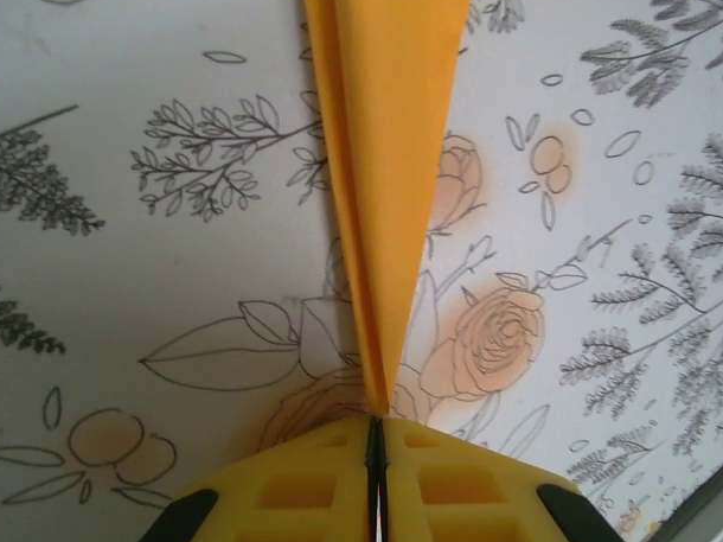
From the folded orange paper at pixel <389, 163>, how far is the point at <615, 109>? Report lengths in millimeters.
approximately 59 millimeters
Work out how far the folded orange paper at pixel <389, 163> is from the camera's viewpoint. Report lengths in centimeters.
approximately 7.9 centimeters
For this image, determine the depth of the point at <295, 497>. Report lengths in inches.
approximately 2.8 inches
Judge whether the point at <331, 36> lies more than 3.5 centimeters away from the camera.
yep
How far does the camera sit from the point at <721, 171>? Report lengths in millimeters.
approximately 123 millimeters
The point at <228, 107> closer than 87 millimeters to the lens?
yep
